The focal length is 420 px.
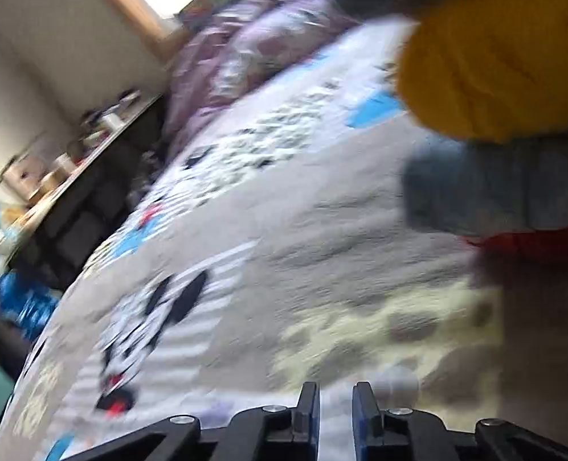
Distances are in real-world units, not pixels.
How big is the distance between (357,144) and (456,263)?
0.766 feet

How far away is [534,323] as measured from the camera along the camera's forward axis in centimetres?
16.2

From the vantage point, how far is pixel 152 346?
39.0 cm

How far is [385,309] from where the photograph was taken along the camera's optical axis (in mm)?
232

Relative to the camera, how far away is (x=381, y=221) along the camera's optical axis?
0.294m

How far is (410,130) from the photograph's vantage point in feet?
1.240

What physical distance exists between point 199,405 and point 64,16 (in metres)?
2.169

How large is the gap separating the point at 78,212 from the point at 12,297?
885mm

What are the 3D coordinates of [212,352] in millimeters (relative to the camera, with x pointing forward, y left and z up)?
(313, 56, -92)

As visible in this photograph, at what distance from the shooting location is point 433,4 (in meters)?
0.140

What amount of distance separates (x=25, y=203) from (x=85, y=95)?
0.646 meters

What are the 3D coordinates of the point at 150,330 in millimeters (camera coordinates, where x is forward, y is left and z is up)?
(421, 142, -101)

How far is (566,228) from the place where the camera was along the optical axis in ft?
0.509

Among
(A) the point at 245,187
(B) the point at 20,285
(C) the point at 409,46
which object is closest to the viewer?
(C) the point at 409,46

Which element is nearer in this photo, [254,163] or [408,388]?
[408,388]

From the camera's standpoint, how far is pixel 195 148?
3.611ft

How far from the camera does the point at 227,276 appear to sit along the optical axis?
0.389 metres

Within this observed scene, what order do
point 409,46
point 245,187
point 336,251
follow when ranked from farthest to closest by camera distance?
point 245,187, point 336,251, point 409,46

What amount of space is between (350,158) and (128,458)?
370 mm

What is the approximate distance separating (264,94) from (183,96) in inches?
23.92

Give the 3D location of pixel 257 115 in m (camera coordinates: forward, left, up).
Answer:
(0.900, 0.060, 0.250)

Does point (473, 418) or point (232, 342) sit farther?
point (232, 342)

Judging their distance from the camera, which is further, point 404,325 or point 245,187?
point 245,187
